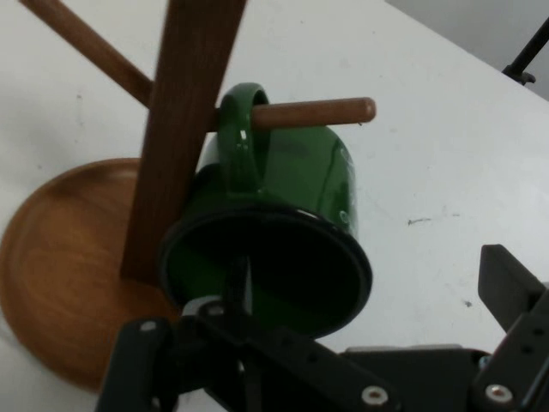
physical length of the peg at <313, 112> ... 4.4 cm.
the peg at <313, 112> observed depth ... 18.6 cm.
